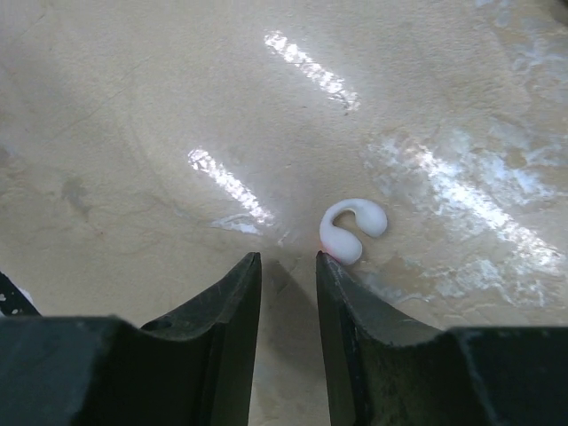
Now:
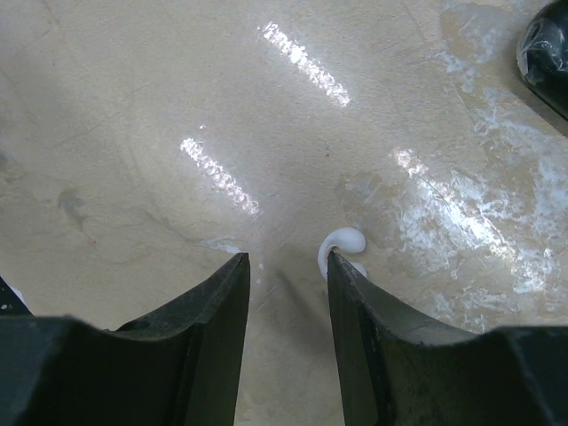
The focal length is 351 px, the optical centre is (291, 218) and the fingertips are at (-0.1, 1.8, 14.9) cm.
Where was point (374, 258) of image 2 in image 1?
[406, 225]
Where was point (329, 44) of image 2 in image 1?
out of view
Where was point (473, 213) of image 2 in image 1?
[518, 164]
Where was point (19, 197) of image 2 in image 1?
[22, 192]
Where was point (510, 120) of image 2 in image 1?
[556, 52]
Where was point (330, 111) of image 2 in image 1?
[346, 65]
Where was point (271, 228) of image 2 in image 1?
[288, 201]
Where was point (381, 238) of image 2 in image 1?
[412, 201]
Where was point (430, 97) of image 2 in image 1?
[459, 37]
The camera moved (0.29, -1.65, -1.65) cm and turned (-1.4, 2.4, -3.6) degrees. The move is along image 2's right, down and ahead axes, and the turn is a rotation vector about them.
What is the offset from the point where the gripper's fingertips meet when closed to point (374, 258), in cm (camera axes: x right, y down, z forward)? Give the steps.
Match in image 1: (406, 225)
Lens distortion: small
Corrected for the turn = (406, 225) rotated by (1.4, -2.4, 3.6) degrees = (390, 223)
Shift in y = 223 - 258 = -35 px
Pixels from centre = 223 - 218 = 5 px
Depth = (focal length · move down - pixels from centre · move ahead) / shift = (351 · (-1.65) - 5 · (-1.65)) / (-35) = (-579.15 - (-8.25)) / (-35) = -570.9 / (-35) = 16.3 cm
Right of the camera = (x - centre x) · depth / focal length = (374 - 291) · 16.3 / 351 = 3.9 cm
Down from the camera = (y - centre y) · depth / focal length = (258 - 218) · 16.3 / 351 = 1.9 cm
Offset = (right, down, depth) - fingertips = (3.9, 1.9, 16.3) - (-0.1, 1.8, 14.9) = (4.0, 0.1, 1.4) cm
Between the fingers? maybe
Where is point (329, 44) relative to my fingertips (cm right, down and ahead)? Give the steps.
Match in image 1: out of view, so can't triangulate
Estimated depth ≈ 15.8 cm
Right of the camera = (x - centre x) · depth / focal length = (329 - 291) · 15.8 / 351 = 1.7 cm
Down from the camera = (y - centre y) · depth / focal length = (44 - 218) · 15.8 / 351 = -7.8 cm
Offset = (right, down, depth) - fingertips = (1.7, -7.8, 15.8) - (-0.1, 1.8, 14.9) = (1.8, -9.6, 0.9) cm
Between the fingers? no
